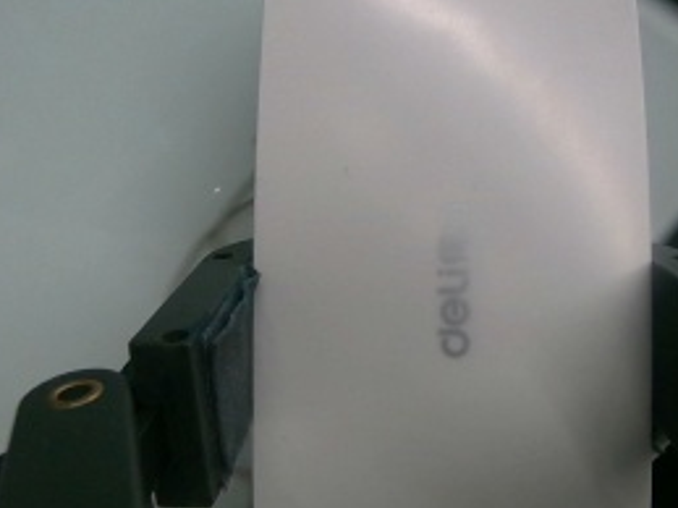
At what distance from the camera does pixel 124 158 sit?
0.422 m

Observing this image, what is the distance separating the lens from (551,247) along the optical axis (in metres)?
0.086

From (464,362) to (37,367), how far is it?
290 mm

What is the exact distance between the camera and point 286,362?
0.090 metres

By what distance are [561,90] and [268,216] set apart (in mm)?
51

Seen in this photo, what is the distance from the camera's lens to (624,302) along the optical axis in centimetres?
8.4

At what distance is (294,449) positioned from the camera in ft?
0.292

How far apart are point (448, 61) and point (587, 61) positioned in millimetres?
22

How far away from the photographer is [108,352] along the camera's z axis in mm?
348

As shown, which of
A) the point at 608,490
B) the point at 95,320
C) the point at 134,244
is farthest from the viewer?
the point at 134,244

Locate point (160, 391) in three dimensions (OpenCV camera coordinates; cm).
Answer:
(-2.1, 1.7, 7.2)

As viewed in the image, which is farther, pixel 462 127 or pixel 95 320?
pixel 95 320

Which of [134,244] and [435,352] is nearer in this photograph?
[435,352]

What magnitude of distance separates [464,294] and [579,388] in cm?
2.3

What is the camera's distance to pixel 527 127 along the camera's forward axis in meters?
0.088

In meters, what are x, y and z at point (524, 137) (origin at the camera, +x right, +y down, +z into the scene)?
(0.030, -0.019, 0.088)

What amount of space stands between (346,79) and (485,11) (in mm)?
25

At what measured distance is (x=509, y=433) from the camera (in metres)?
0.085

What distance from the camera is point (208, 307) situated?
0.078 meters

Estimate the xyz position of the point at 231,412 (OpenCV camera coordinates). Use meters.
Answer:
(-0.015, 0.022, 0.080)

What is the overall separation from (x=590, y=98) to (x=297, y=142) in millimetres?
47

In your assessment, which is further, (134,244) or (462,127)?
(134,244)

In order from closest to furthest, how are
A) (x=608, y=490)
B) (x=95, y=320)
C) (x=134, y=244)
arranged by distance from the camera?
(x=608, y=490)
(x=95, y=320)
(x=134, y=244)
